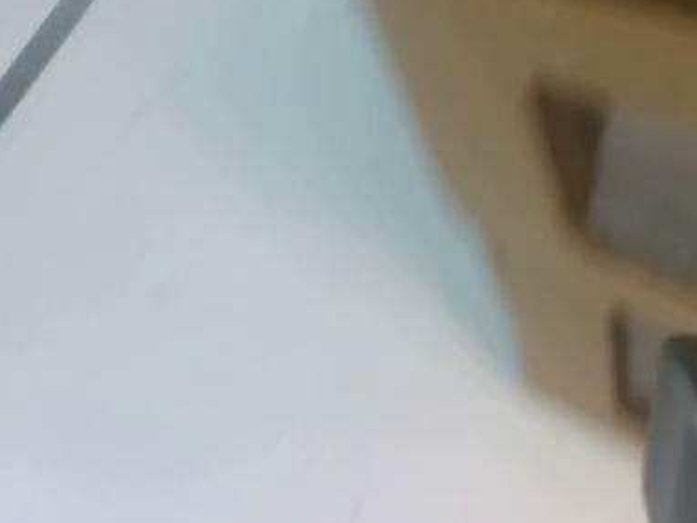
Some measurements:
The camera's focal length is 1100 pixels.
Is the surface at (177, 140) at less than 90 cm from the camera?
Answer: Yep.
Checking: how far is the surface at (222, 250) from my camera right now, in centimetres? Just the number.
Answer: 56.4
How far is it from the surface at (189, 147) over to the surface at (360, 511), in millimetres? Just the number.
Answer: 239
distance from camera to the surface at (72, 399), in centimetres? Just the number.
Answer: 53.9
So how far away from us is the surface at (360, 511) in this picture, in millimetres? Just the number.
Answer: 468
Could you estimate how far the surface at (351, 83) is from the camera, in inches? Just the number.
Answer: 23.7
